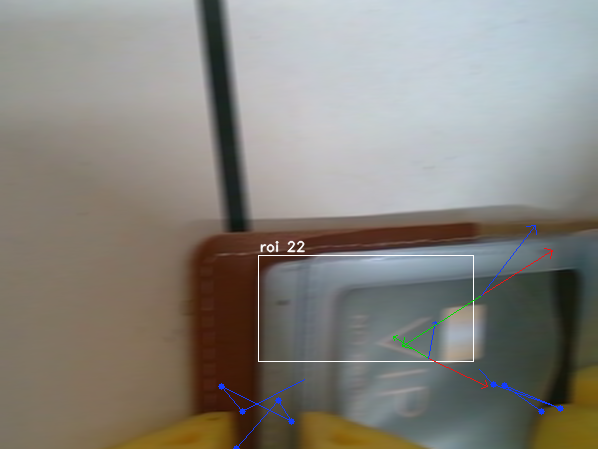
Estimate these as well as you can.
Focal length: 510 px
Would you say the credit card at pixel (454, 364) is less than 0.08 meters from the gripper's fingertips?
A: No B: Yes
B: Yes

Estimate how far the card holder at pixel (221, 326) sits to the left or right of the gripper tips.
Left: 0.007 meters.

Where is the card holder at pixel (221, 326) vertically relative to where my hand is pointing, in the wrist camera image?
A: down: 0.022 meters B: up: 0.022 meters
B: up: 0.022 meters

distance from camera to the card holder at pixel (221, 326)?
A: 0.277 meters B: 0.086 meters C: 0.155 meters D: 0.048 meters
B: 0.086 meters

